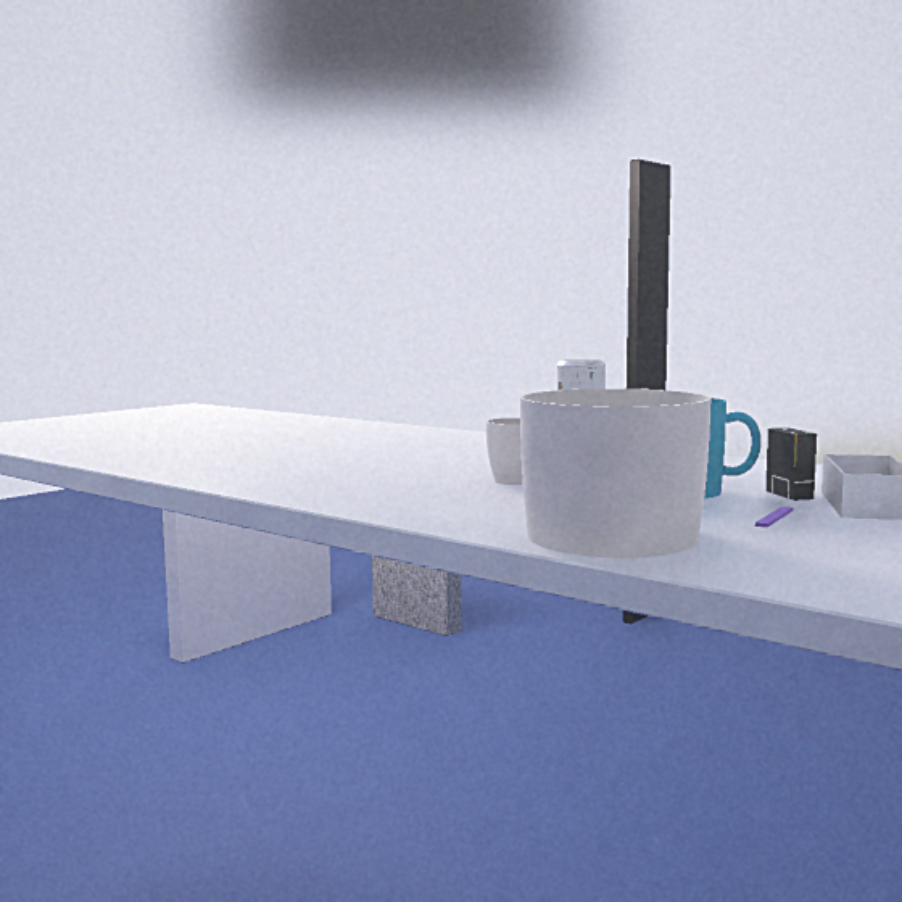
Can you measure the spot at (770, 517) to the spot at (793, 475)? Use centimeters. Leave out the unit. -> 11
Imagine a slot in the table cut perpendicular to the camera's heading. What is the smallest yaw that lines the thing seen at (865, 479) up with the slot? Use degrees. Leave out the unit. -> 78
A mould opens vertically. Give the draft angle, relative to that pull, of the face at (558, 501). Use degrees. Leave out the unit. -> 4
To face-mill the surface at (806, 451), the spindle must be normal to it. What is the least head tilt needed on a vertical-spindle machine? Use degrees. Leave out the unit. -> 90
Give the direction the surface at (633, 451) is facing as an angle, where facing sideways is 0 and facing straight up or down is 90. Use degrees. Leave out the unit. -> 2
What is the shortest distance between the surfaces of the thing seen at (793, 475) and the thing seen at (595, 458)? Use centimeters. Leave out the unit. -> 17
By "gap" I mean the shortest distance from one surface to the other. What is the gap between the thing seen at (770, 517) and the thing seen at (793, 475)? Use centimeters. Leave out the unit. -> 5
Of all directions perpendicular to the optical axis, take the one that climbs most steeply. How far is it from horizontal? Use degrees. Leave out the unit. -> 81
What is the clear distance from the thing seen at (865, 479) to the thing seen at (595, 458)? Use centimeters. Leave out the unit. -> 15
